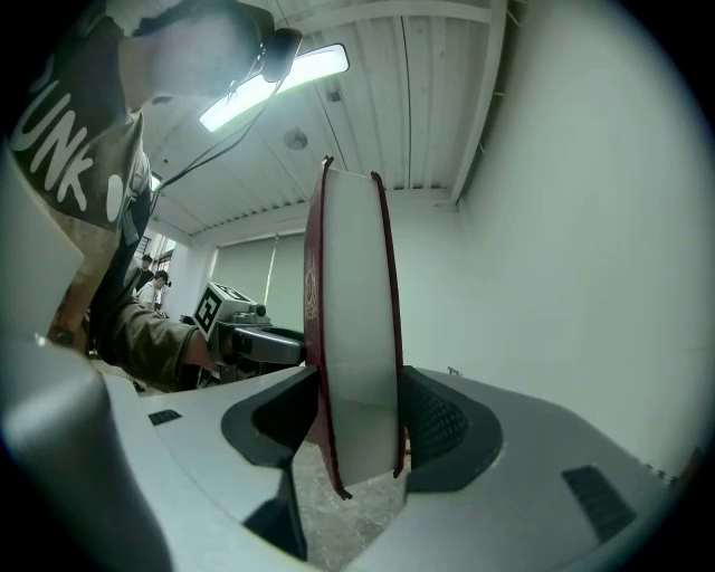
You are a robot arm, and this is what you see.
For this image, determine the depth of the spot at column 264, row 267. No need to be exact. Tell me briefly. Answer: 2.7 m from the camera.
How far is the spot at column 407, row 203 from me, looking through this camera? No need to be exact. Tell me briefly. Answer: 2.1 m, roughly.
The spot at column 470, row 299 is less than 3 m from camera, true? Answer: yes
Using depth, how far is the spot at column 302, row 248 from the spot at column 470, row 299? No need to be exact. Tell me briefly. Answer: About 2.4 m apart.
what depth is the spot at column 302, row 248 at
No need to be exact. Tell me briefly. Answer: About 2.6 m from the camera.
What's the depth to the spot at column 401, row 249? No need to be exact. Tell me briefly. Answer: It's roughly 2.0 m from the lens.
